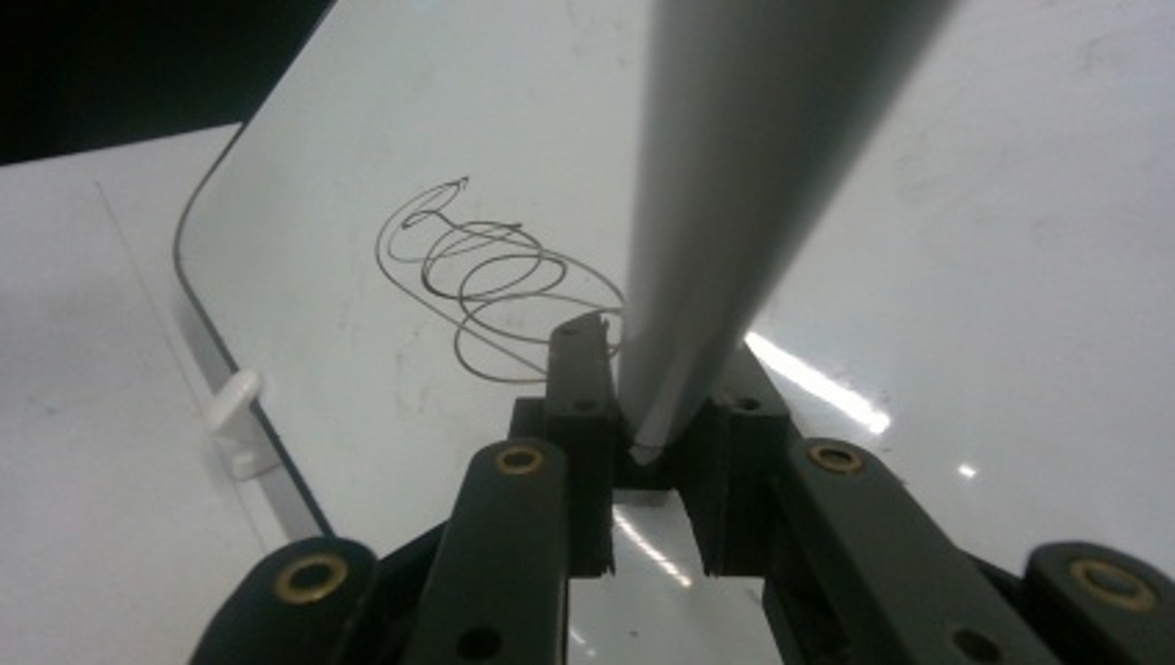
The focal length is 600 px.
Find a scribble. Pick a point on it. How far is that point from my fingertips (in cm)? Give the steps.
Where the fingertips would meet: pixel (634, 367), depth ≈ 11.2 cm
Scribble: pixel (475, 270), depth ≈ 16.1 cm
Forward = object depth - fingertip depth = 16.1 - 11.2 = 4.9 cm
Right of the fingertips ≈ -3.8 cm
Down from the fingertips ≈ -2.3 cm
Straight-line distance = √(forward² + right² + down²) = √(4.9² + (-3.8)² + (-2.3)²) = 6.6 cm
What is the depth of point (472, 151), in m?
0.18
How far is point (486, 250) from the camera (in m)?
0.16
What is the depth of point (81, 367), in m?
0.24
